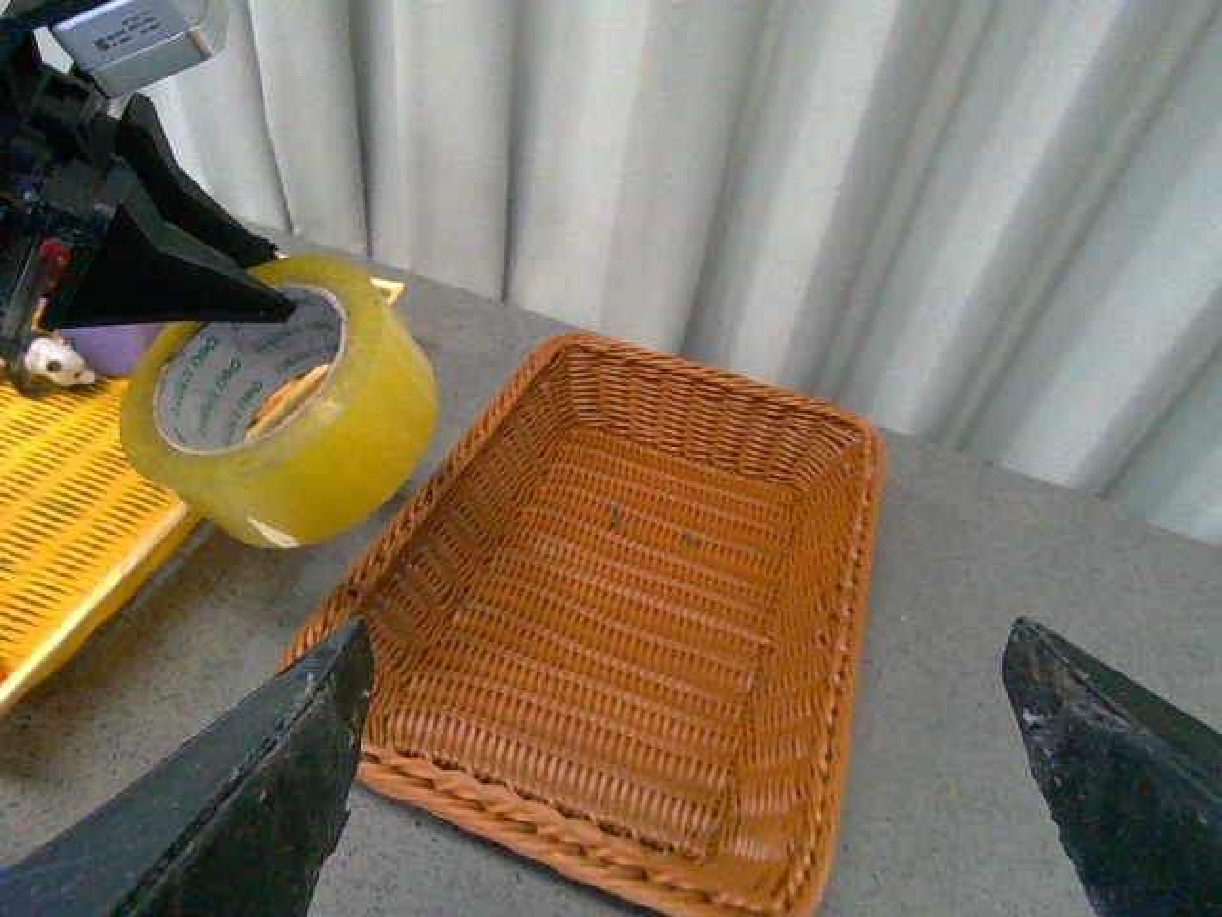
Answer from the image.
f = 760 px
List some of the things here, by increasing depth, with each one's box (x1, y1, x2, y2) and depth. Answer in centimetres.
- brown woven basket: [286, 336, 884, 915], 42.5 cm
- yellow plastic basket: [0, 380, 197, 714], 44.3 cm
- small white toy: [21, 336, 97, 388], 50.0 cm

